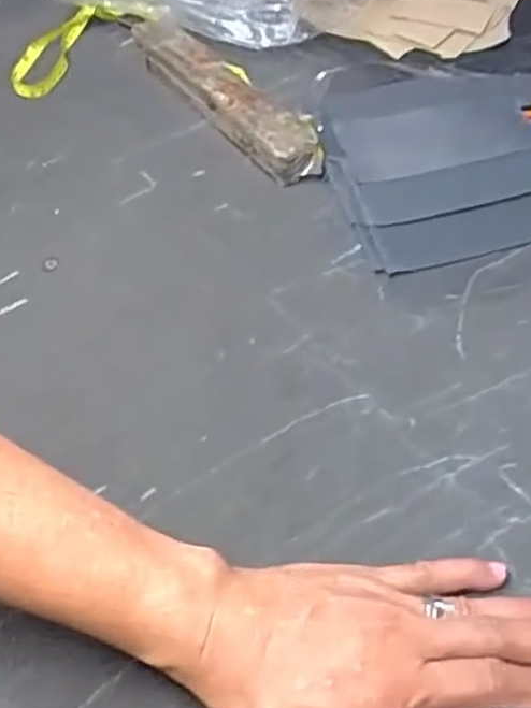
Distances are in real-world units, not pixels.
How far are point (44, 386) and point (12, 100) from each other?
13.90 inches

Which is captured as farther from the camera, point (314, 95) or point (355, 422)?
point (314, 95)

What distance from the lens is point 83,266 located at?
22.69 inches

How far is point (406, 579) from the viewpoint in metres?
0.377

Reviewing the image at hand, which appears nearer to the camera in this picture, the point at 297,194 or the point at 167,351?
the point at 167,351

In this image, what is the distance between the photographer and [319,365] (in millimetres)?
490

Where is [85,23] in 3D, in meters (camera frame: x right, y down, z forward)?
(-0.183, -0.337, 0.803)

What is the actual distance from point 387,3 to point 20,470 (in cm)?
62.9

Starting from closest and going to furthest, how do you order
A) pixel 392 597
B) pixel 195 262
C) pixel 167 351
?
pixel 392 597
pixel 167 351
pixel 195 262

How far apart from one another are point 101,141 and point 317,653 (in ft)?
1.598

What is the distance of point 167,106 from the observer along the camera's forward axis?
2.276ft

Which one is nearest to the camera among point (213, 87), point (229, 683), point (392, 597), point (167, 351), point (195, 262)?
point (229, 683)

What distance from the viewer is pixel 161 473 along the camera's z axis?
17.63 inches

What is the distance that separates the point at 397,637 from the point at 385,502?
0.315 feet

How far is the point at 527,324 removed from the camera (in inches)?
19.64

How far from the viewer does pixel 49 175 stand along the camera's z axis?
2.129 feet

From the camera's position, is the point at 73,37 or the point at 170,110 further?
the point at 73,37

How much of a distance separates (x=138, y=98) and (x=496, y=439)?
1.490 feet

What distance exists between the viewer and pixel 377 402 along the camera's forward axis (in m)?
0.467

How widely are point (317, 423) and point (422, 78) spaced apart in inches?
15.34

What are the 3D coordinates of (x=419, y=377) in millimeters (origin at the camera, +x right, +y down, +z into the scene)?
(95, 15, 476)

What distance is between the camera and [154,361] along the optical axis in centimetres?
51.2

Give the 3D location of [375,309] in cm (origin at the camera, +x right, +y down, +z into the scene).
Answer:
(7.4, -2.9, 51.9)
